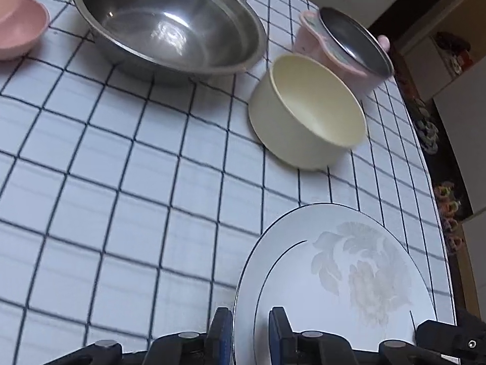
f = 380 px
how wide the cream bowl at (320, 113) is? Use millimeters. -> about 98 millimeters
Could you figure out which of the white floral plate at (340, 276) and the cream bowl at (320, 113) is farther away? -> the cream bowl
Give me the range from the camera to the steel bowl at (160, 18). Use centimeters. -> about 35.4 centimeters
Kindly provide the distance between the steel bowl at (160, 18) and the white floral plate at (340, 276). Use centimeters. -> about 32.7 centimeters
